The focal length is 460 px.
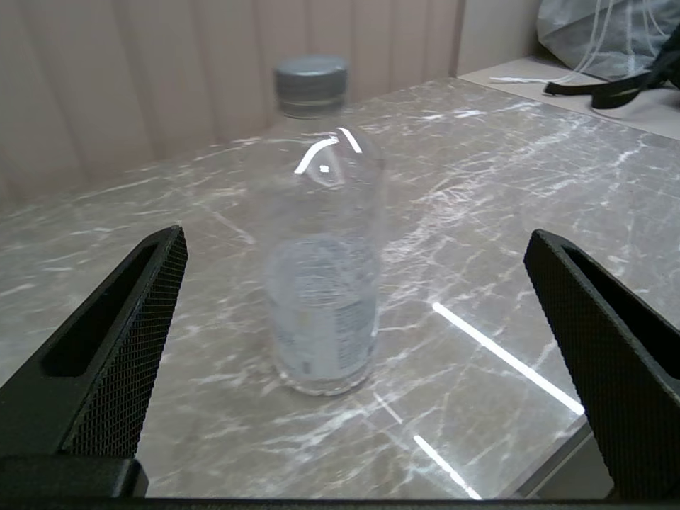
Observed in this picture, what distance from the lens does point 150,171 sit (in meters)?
0.50

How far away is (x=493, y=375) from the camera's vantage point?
0.28 meters

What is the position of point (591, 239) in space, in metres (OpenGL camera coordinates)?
(0.208, 0.013, -0.390)

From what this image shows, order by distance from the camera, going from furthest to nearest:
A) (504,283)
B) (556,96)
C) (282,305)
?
(556,96) → (504,283) → (282,305)

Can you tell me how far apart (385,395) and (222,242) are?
20.0cm

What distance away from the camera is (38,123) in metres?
0.43

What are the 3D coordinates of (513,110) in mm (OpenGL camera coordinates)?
(235, 196, -636)

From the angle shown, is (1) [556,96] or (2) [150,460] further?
(1) [556,96]

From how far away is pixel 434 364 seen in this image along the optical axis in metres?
0.28

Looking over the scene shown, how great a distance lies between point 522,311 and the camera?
32.1 centimetres

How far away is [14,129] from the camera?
42.1cm

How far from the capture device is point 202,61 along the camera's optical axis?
50.8 cm

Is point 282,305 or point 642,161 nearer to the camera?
point 282,305

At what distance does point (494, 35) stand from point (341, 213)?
719 mm

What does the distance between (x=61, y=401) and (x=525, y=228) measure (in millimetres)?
395

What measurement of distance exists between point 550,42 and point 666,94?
0.21 metres

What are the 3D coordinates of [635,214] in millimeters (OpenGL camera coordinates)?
(260, 36, -418)

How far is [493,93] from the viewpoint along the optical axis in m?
0.69

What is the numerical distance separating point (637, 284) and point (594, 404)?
30.5 centimetres

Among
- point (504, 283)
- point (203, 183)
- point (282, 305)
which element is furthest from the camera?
point (203, 183)

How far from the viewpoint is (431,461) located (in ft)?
0.77

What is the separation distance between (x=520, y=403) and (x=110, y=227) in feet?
1.19

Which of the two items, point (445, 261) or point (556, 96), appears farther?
point (556, 96)
